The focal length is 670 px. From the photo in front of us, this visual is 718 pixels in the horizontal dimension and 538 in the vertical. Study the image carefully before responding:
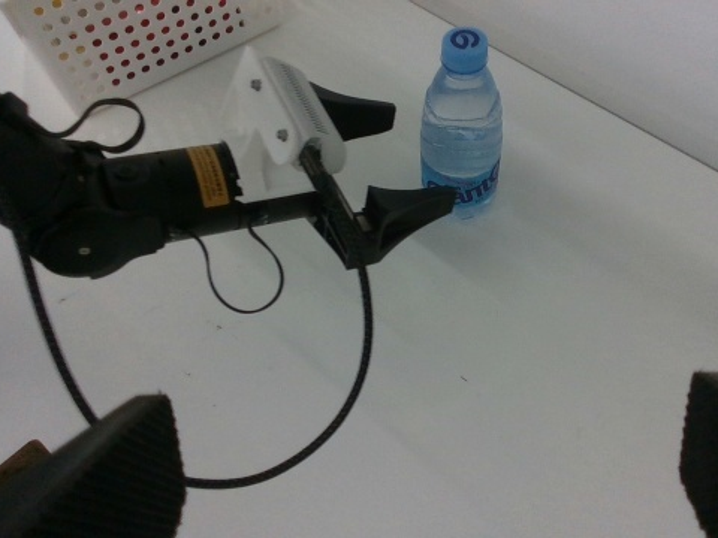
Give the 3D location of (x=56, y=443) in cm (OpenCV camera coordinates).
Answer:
(-21.4, 12.4, 49.3)

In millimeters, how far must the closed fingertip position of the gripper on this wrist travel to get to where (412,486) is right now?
356

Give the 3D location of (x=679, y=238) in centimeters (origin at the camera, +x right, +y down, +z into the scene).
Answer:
(26.7, -2.6, 55.2)

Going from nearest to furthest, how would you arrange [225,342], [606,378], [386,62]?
[606,378] → [225,342] → [386,62]

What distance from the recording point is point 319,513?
45.0 centimetres

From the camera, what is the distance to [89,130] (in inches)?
26.11

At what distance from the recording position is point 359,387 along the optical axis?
1.593 ft

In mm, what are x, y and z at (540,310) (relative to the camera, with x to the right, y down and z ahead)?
(142, 32, 521)

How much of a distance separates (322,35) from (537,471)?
47.8 cm

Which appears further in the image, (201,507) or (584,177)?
(584,177)

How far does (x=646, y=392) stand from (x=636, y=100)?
1.065 ft

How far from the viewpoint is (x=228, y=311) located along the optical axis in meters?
0.539

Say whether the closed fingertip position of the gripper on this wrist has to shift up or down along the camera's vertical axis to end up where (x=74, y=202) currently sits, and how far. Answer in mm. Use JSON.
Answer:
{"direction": "up", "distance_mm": 67}

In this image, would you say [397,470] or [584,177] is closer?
[397,470]

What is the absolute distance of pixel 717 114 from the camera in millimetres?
612

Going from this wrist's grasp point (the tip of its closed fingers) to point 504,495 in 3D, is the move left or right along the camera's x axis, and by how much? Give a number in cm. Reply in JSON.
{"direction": "right", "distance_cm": 8.3}

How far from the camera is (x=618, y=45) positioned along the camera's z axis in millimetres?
639

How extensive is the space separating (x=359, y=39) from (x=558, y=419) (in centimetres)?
42.9

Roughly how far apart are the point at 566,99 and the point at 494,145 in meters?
0.163

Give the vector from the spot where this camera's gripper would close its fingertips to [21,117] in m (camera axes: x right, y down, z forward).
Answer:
(-0.173, -0.104, 0.212)

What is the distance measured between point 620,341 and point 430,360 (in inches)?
5.71

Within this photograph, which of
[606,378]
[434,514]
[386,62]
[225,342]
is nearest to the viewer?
[434,514]

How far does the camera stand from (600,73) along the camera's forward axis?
67.4 centimetres

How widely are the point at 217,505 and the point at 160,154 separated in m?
0.234

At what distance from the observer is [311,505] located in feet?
1.486

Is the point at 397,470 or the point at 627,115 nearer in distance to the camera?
the point at 397,470

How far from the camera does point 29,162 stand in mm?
333
